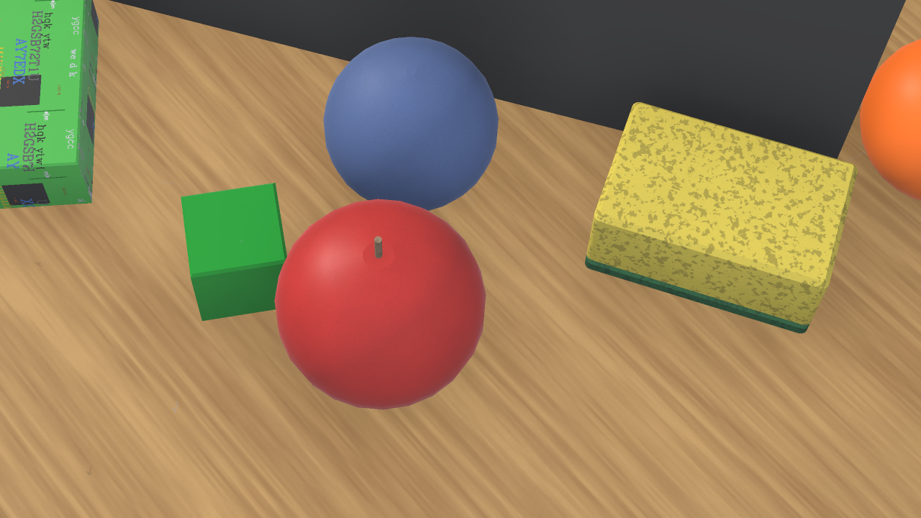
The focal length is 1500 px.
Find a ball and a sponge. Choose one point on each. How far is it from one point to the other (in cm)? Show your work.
Ball: at (411, 123), depth: about 53.9 cm
Sponge: at (721, 217), depth: about 54.9 cm
Difference in the image plane: about 11.8 cm
Depth difference = 54.9 - 53.9 = 1.0 cm
Straight-line distance = sqrt(difference in the image plane^2 + depth difference^2) = sqrt(11.8^2 + 1.0^2) = 11.8 cm
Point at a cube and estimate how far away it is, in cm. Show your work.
Pixel: (234, 250)
Edges: (227, 190), (245, 314)
Size in pixels = sqrt((245 - 227)^2 + (314 - 190)^2) = 125 px
Real size: about 4.7 cm
Distance from the camera = focal length * real size / size in pixels = 1500 * 4.7 / 125 = 56.4 cm
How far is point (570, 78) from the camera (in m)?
0.595
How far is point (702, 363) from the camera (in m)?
0.561
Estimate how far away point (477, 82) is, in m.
0.556
